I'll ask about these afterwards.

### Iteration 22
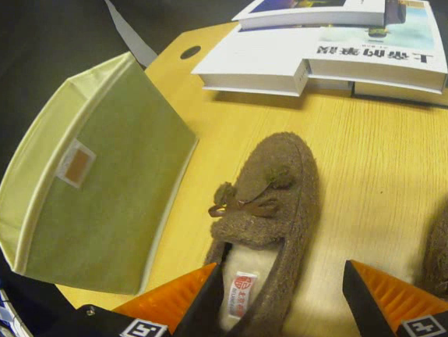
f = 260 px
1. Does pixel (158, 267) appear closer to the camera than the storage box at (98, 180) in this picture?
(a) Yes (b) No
b
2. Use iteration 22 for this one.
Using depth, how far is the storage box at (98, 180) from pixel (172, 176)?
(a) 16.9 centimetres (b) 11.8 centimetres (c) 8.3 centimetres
b

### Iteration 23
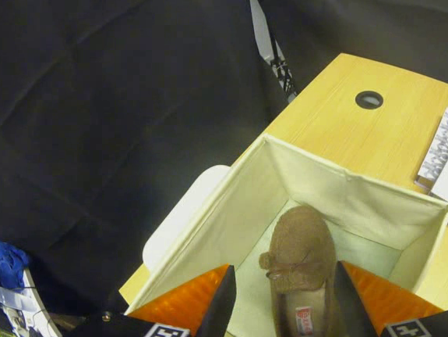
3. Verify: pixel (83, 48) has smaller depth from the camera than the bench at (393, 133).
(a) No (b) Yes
a

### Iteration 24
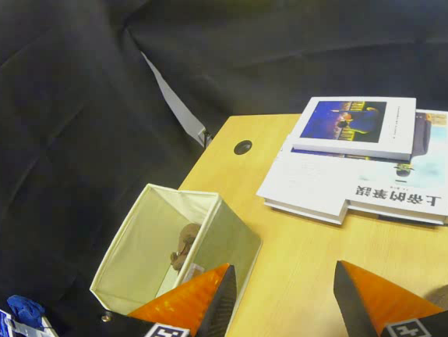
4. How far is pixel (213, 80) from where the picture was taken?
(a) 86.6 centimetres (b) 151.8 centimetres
a
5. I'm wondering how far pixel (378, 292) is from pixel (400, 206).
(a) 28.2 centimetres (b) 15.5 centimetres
a
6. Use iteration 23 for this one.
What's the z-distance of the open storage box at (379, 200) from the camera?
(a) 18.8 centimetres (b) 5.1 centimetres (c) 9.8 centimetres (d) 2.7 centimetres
a
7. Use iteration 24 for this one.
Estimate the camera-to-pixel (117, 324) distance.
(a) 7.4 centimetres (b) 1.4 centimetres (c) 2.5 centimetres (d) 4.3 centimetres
a
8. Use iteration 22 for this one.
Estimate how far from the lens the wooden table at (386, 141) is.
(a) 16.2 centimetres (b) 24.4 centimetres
b
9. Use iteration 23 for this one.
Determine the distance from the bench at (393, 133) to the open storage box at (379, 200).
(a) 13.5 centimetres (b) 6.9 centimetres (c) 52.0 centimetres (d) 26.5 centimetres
d
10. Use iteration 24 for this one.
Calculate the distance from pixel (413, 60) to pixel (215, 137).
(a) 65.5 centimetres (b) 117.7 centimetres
a
